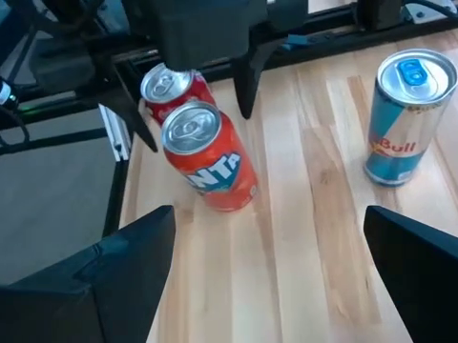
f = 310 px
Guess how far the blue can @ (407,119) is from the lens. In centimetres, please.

22.2 centimeters

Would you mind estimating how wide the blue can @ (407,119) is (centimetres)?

5.3 centimeters

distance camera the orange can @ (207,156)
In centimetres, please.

25.2 centimeters

